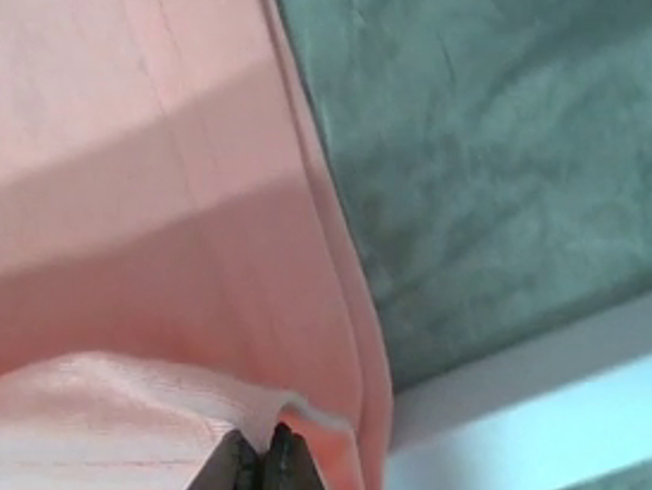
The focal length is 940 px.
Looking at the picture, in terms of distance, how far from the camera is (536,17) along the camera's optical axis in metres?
0.173

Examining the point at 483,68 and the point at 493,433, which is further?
the point at 493,433

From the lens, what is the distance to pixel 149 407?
19.6 centimetres

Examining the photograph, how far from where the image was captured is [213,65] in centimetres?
17.7

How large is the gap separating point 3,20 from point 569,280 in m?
0.124

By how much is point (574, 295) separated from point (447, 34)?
65 mm

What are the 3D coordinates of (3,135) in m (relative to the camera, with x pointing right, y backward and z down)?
(-0.063, -0.185, -0.021)

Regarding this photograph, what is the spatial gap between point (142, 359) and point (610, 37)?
113mm

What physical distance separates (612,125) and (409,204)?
4.2 centimetres

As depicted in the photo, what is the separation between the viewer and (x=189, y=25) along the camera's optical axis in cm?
17.3

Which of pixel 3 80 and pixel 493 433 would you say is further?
pixel 493 433

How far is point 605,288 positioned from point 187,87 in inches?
3.82

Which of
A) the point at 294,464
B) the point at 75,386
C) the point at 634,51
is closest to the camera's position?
the point at 294,464

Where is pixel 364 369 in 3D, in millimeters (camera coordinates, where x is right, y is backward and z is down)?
(8, -208, 28)

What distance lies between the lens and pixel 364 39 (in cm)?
17.5

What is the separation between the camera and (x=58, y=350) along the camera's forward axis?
20.7 centimetres

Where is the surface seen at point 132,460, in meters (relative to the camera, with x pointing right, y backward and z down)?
(-0.043, -0.206, 0.048)

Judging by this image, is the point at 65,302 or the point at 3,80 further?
the point at 65,302

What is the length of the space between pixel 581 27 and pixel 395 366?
84 millimetres

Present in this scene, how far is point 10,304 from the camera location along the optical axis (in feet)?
0.666

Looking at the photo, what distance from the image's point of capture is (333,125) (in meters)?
0.184

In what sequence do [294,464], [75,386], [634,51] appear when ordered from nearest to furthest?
[294,464]
[634,51]
[75,386]

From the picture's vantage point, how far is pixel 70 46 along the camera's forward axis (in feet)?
0.577
